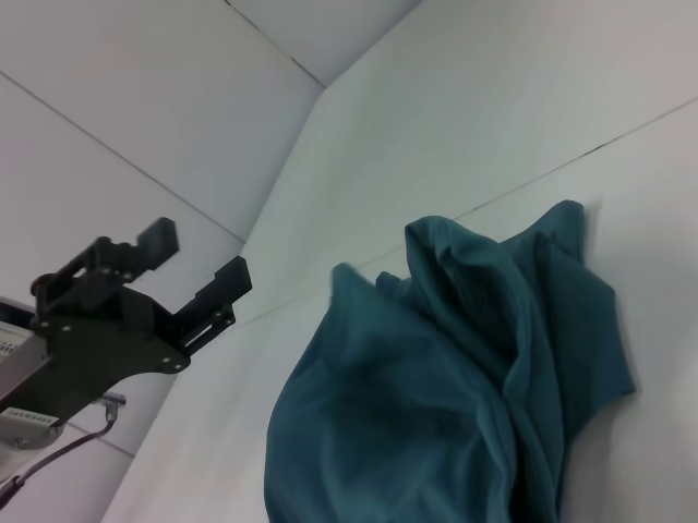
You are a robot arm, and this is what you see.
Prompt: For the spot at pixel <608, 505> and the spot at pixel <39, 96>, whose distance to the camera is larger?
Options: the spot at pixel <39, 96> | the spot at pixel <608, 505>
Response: the spot at pixel <39, 96>

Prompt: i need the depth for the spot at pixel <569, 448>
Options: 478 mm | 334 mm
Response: 334 mm

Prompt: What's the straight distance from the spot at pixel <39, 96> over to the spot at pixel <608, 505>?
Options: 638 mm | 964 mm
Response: 964 mm

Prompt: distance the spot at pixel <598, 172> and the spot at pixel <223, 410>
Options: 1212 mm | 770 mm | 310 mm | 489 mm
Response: 489 mm

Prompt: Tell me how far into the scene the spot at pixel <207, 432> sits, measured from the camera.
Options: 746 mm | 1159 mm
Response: 746 mm

